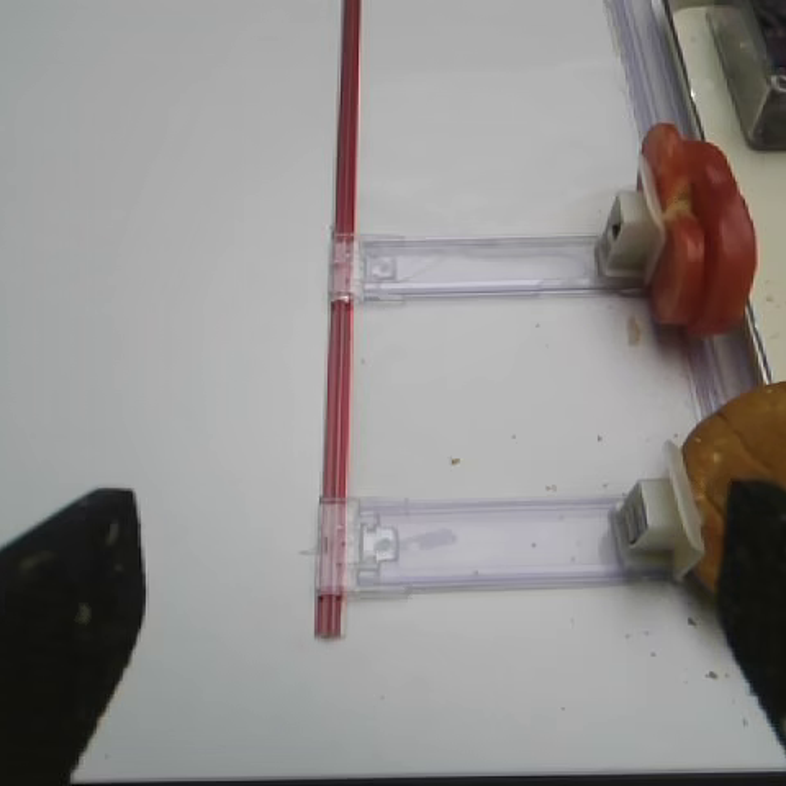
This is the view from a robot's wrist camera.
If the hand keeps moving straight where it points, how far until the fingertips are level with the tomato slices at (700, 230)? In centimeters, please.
22.7 centimetres
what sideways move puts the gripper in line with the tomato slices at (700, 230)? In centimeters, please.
11.5 centimetres right
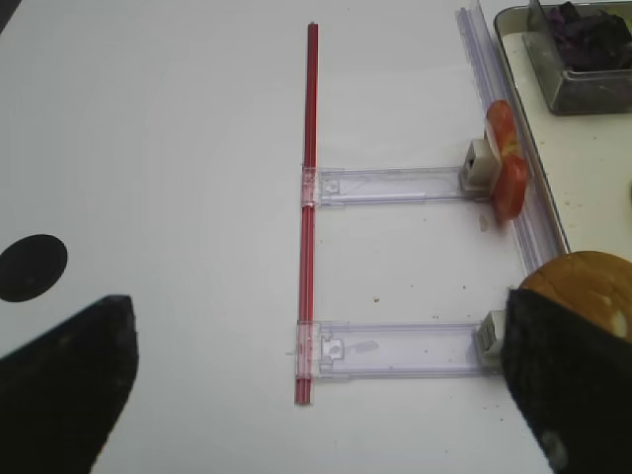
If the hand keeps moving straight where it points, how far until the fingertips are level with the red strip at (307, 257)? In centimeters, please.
23.5 centimetres
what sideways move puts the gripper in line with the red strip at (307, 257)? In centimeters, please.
0.6 centimetres left
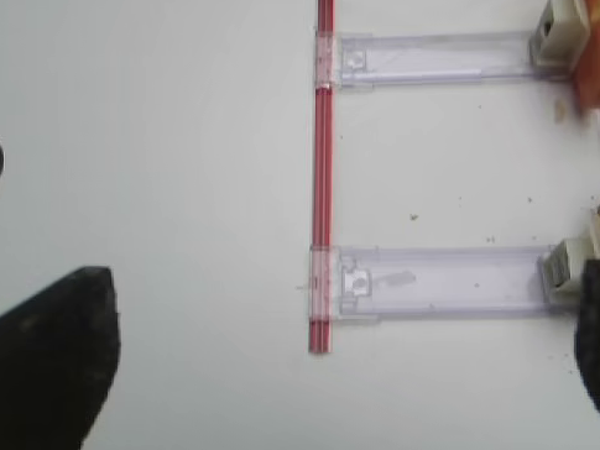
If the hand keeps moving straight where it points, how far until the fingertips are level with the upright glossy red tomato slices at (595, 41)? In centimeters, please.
21.0 centimetres
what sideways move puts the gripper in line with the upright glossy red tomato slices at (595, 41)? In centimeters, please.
13.0 centimetres right
